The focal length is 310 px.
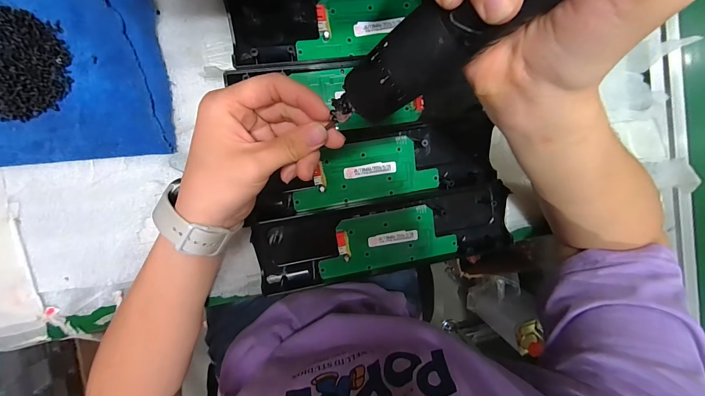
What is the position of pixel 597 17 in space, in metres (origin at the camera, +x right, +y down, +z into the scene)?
(0.085, -0.063, 0.110)

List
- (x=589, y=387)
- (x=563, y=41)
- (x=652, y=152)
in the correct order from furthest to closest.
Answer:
(x=652, y=152) → (x=589, y=387) → (x=563, y=41)

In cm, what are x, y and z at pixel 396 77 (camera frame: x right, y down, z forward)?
(2.1, -5.8, 15.4)

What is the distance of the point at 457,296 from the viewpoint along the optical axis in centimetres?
118.5

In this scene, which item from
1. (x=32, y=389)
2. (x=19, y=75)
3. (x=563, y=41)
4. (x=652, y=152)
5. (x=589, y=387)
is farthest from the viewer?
(x=32, y=389)

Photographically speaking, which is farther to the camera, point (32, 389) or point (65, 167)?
point (32, 389)

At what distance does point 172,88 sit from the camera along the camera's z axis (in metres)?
0.275

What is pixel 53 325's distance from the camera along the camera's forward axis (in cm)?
28.7

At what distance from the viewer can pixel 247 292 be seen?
12.13 inches

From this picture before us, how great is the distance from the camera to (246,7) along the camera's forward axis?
10.68 inches

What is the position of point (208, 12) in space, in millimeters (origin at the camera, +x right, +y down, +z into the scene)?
(-127, -163, 275)

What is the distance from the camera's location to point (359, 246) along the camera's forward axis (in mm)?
302

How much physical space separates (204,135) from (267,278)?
151 mm

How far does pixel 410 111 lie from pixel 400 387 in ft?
0.768

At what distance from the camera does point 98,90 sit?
26.4cm

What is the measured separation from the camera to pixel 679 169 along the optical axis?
337 mm

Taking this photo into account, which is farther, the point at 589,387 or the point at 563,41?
the point at 589,387

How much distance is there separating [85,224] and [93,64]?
5.43 inches

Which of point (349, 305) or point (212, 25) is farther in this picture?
point (349, 305)

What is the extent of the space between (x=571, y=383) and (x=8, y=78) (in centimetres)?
48.2

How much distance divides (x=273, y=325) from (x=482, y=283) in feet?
2.906

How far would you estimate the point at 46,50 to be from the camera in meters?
0.253

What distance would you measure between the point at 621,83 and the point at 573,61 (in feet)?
0.974
